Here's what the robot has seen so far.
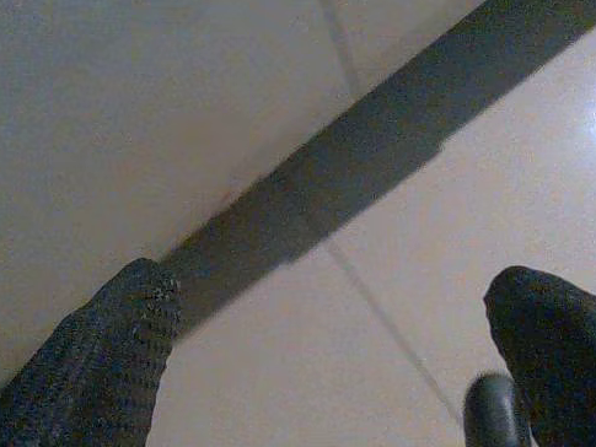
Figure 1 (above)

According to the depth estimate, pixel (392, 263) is 66.8 centimetres from the camera.
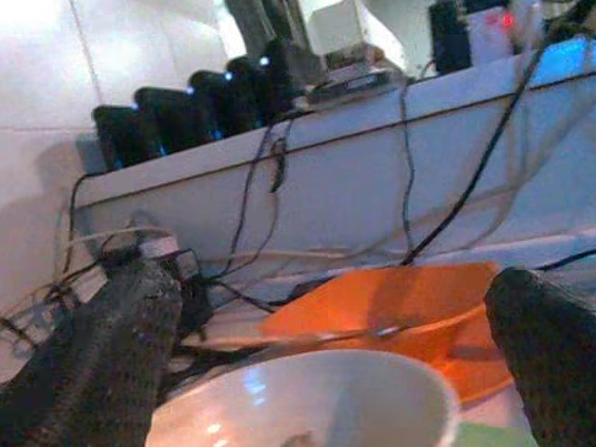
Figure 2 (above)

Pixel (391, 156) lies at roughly 56.3 centimetres from the camera.
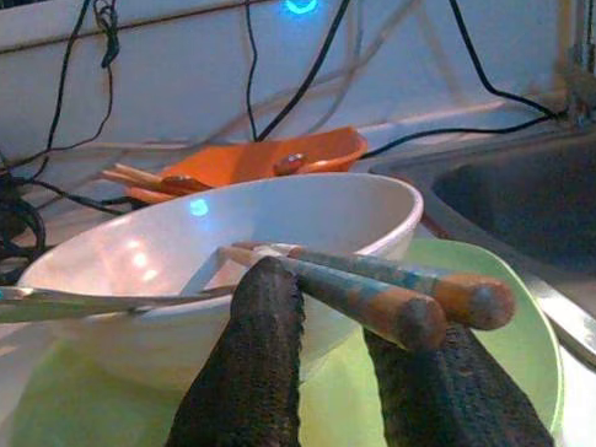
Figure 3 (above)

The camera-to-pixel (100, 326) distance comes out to 14.0 centimetres.
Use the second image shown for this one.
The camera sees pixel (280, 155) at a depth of 58.4 centimetres.
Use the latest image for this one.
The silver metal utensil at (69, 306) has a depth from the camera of 13.1 centimetres.
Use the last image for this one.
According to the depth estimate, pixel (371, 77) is 57.5 centimetres from the camera.
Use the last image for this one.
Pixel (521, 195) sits 53.3 centimetres from the camera.
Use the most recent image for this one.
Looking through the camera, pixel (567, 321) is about 21.0 centimetres away.
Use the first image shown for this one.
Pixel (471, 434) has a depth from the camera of 54.1 centimetres.
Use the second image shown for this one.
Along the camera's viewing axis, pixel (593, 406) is 6.7 centimetres out.
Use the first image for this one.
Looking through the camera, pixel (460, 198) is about 66.4 centimetres away.
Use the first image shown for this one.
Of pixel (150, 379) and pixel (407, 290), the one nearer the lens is pixel (150, 379).
